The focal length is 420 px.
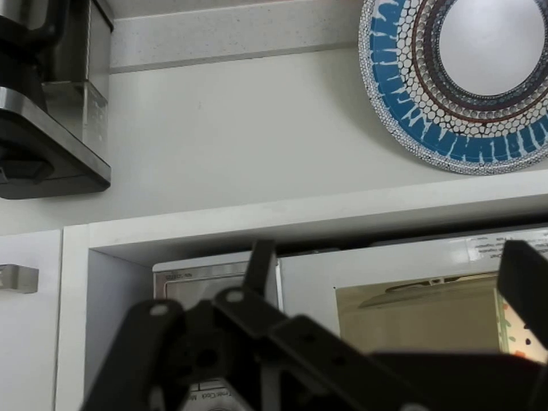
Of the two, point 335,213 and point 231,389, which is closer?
point 231,389

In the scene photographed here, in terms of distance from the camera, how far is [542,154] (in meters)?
0.67

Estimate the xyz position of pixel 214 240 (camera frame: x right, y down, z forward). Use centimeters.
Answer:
(-4.4, 2.6, 31.7)

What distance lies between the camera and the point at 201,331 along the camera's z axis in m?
0.11

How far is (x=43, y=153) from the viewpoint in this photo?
0.56m

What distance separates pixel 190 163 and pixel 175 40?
244mm

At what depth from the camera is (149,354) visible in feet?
0.31

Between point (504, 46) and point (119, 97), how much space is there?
0.67 meters

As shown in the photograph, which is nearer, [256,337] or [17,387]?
[256,337]

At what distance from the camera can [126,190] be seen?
2.381 feet

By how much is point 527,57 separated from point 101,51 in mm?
711

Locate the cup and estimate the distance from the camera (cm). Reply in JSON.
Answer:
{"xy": [519, 335], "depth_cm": 36.0}

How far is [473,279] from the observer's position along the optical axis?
37.8cm

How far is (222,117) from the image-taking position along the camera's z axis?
75.4 centimetres

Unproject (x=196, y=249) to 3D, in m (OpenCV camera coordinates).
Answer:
(-0.060, 0.035, 0.334)

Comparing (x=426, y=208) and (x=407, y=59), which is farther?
(x=407, y=59)

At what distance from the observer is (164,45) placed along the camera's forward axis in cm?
79.1

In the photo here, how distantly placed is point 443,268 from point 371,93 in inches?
16.28
